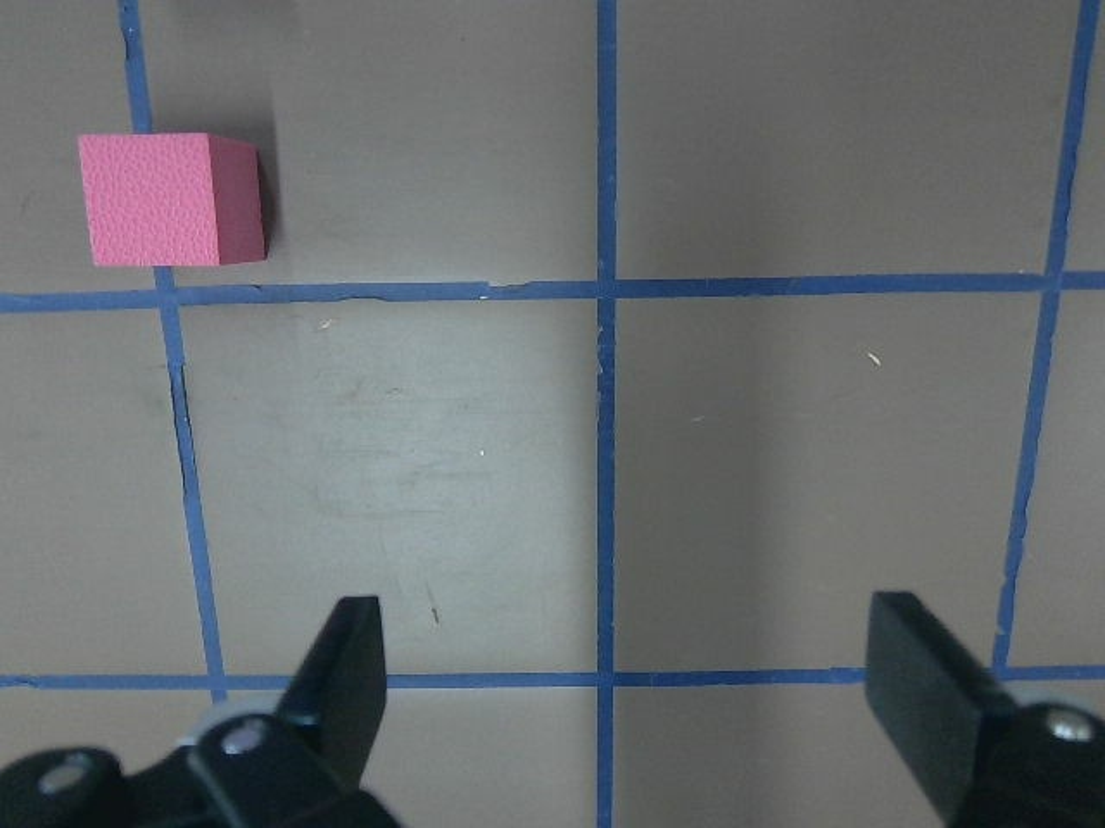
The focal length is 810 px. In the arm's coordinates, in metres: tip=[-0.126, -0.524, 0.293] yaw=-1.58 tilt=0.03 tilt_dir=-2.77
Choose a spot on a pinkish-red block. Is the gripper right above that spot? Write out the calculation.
Pinkish-red block: pixel (170, 199)
Spot straight below the gripper: (594, 359)
Error right in the image ≈ -0.194 m
Error up in the image ≈ 0.087 m
Image right, in the arm's axes = (cos(yaw), sin(yaw)) = (cos(-1.58), sin(-1.58)) = (-0.009, -1.000)
Image up, in the arm's axes = (-sin(yaw), cos(yaw)) = (1.000, -0.009)
Move = error right × image right + error up × image up = -0.194 × (-0.009, -1.000) + 0.087 × (1.000, -0.009) = (0.089, 0.193) m
Target = tip + move = (-0.126, -0.524) + (0.089, 0.193) = (-0.037, -0.331) m
Length of the move = √(0.089² + 0.193²) = 0.213 m
Lined up (within 0.02 m)? 0.213 ≥ 0.02, so no
